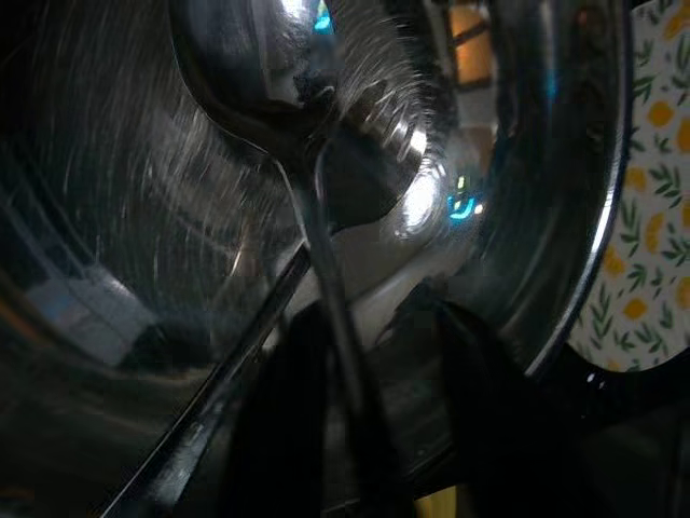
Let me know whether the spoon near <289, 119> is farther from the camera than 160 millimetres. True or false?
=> False
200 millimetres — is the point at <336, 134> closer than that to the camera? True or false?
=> True
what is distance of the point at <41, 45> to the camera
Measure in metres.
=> The camera is 0.100 metres from the point at <41, 45>.
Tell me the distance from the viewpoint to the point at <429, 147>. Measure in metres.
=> Depth: 0.146 metres.
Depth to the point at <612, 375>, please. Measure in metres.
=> Somewhere near 0.234 metres.
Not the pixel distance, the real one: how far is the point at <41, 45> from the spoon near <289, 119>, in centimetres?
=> ~6.2 centimetres
